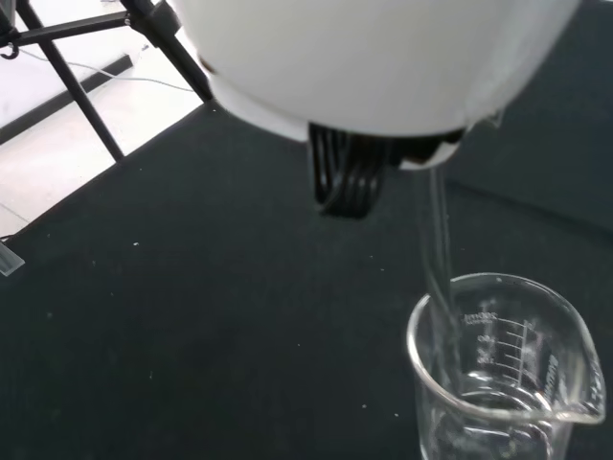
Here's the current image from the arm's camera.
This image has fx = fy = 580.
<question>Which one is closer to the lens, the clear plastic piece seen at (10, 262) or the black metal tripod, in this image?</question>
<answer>The clear plastic piece.</answer>
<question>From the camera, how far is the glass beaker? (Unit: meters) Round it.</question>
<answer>0.27 metres.</answer>
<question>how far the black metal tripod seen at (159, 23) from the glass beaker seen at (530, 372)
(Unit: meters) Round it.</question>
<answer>0.47 metres.</answer>
